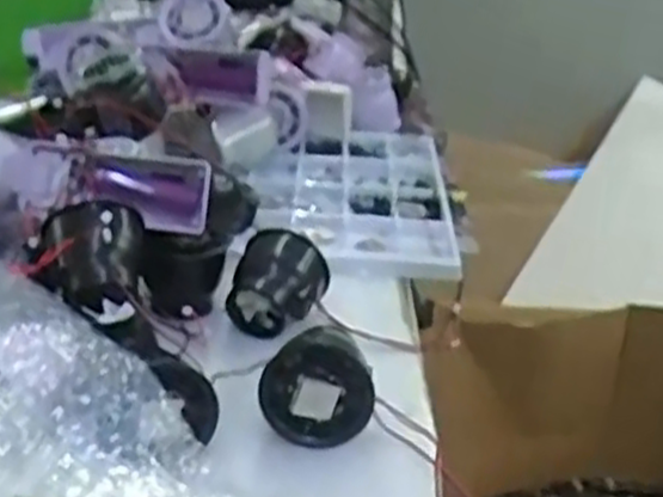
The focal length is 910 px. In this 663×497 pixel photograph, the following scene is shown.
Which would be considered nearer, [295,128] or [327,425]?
[327,425]

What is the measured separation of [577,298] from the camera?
2.776 metres

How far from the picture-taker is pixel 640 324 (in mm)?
1051

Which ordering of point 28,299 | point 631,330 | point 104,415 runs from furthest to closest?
point 631,330 → point 28,299 → point 104,415

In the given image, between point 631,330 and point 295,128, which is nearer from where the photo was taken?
point 295,128

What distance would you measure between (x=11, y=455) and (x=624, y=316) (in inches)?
33.43

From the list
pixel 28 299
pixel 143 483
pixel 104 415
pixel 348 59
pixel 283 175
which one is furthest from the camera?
pixel 348 59

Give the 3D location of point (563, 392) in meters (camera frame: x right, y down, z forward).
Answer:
(0.274, 0.170, 1.080)

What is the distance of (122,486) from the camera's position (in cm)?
35.9

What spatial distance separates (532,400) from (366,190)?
451mm

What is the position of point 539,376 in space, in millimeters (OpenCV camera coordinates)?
(242, 150, 1064)

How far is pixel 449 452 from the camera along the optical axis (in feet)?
3.622

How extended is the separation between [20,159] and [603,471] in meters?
0.852

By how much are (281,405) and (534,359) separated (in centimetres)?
63.7

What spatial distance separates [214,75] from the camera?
73.8cm

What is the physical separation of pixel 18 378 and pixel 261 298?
0.556 feet

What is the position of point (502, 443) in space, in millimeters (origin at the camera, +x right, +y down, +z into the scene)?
(206, 236, 1103)

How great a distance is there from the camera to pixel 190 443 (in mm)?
414

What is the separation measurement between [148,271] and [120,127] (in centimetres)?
15.8

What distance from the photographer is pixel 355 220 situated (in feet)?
2.228

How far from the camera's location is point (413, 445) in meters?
0.468

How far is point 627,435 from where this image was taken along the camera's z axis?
3.628 ft

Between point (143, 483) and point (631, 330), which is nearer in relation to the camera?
point (143, 483)
